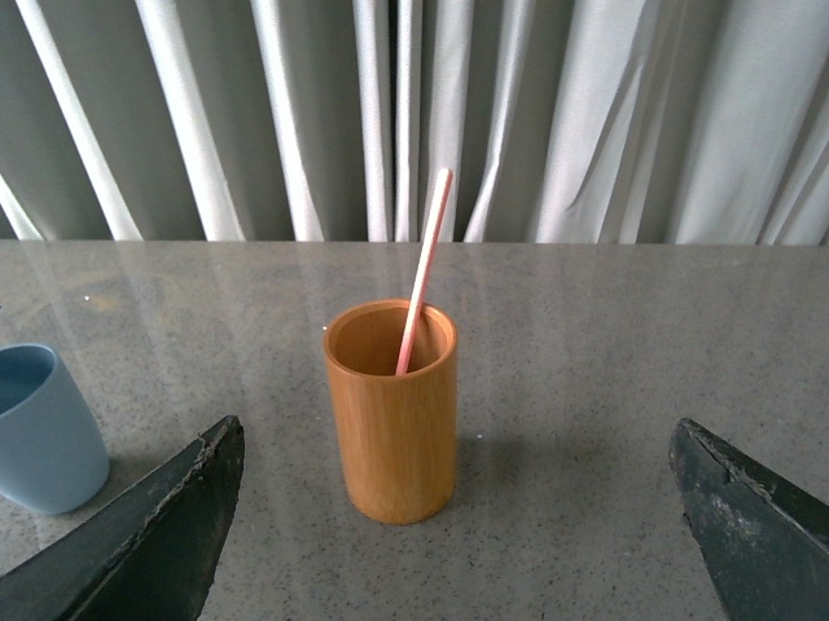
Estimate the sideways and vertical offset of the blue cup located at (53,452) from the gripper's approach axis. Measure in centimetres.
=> Move 23.8 cm to the left and 16.9 cm down.
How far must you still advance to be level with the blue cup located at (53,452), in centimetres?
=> About 16.1 cm.
